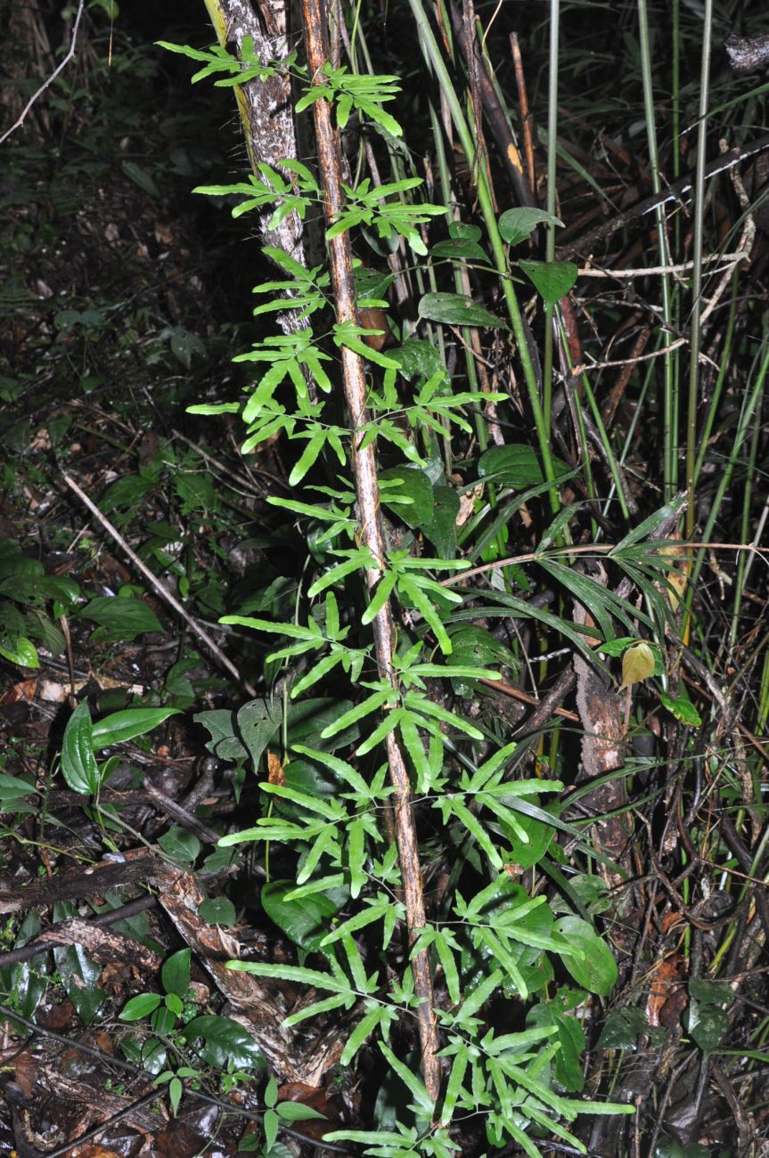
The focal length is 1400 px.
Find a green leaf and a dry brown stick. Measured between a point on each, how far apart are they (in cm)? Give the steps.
Green leaf: pixel (293, 975), depth ≈ 132.2 cm
Dry brown stick: pixel (161, 589), depth ≈ 205.3 cm
Offset across the image ≈ 43.4 cm
Depth offset = 205.3 - 132.2 = 73.1 cm
Distance = √(offset across the image² + depth offset²) = √(43.4² + 73.1²) = 85.0 cm
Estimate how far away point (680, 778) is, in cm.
177.6
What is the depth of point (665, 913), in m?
1.831
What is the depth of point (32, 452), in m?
2.634
